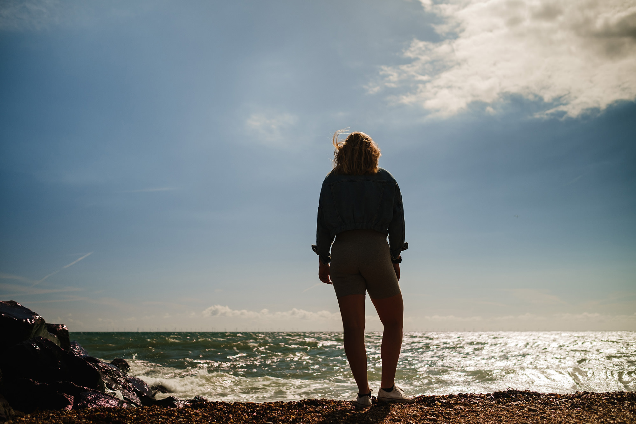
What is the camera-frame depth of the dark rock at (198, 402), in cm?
385.0
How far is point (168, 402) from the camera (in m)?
3.548
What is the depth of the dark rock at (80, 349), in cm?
532.8
